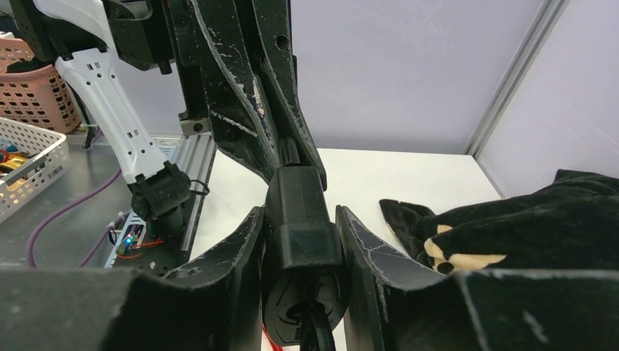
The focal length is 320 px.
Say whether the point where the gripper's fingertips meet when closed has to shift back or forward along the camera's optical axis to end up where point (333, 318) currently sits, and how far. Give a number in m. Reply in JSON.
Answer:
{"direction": "back", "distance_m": 0.043}

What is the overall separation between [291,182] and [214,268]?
4.7 cm

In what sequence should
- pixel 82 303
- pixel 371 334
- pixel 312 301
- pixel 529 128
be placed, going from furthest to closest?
pixel 529 128 > pixel 312 301 > pixel 371 334 > pixel 82 303

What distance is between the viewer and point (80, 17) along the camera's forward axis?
0.331 meters

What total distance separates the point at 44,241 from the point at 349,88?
2.252 ft

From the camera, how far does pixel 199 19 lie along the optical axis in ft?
0.489

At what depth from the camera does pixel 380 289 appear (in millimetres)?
64

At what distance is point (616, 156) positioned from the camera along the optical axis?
0.543 metres

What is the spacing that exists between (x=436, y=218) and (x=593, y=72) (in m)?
0.401

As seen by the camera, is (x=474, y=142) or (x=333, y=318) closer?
(x=333, y=318)

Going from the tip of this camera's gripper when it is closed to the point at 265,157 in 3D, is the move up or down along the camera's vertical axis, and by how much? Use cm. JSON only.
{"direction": "up", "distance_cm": 2.7}

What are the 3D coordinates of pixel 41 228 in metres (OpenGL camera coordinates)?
(-0.461, -0.090, -0.542)

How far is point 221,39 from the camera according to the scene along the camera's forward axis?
6.00 inches

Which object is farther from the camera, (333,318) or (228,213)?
(228,213)

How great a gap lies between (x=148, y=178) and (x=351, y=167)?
0.468 m

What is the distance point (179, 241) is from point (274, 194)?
0.510 metres

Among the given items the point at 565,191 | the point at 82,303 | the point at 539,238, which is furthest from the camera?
the point at 565,191

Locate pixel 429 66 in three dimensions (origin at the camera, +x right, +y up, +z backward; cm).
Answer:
(28.6, 25.9, -73.7)

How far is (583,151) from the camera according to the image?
0.597m

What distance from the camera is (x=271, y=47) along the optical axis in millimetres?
160

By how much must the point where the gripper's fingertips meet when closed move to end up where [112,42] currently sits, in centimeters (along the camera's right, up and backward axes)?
(-18.8, 14.7, -15.4)

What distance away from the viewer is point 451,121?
84.6 cm

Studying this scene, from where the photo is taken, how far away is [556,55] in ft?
2.142

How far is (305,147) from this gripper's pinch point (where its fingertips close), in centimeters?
3.1

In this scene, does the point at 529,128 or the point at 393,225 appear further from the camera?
the point at 529,128

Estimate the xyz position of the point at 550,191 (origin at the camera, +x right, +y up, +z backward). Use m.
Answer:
(0.402, -0.024, -0.517)

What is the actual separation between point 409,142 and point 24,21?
32.03 inches
